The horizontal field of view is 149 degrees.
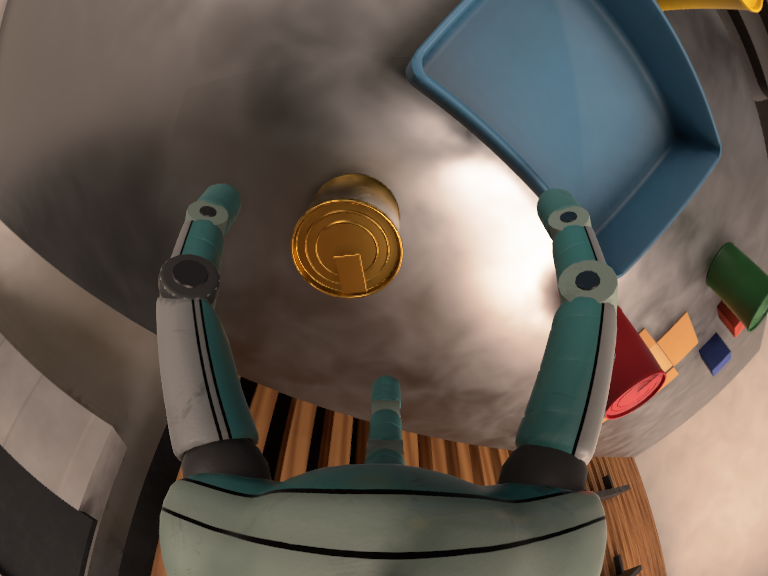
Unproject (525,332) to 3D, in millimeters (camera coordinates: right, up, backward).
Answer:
(131, -41, -248)

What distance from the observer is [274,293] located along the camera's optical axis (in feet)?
0.737

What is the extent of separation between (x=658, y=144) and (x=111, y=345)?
1.815 m

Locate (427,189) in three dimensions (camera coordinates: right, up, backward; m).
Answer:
(0.027, 0.061, -0.174)

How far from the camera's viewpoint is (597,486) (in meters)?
1.290

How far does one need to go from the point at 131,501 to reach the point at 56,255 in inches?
44.30

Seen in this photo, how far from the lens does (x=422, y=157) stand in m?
0.162

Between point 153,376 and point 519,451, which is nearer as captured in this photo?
point 519,451

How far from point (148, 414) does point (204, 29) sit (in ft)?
4.689

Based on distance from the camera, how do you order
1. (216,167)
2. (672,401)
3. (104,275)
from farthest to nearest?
(672,401)
(104,275)
(216,167)

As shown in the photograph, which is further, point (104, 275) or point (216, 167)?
point (104, 275)

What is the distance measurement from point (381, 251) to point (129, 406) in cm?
144.8

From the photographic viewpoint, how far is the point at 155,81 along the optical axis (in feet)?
0.392

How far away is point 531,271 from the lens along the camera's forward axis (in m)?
0.209

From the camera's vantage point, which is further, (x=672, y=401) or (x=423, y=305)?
(x=672, y=401)

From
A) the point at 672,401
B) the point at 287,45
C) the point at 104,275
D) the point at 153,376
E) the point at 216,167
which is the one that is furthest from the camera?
the point at 153,376

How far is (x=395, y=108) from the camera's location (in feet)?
0.475

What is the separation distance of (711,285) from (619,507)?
2.255 meters

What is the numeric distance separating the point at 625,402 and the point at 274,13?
0.385m

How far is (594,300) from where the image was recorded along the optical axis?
2.36 inches

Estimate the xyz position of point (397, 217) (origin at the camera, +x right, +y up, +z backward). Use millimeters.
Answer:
(7, 39, -160)

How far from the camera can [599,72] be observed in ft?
0.370

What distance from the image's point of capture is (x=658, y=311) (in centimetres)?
23.5
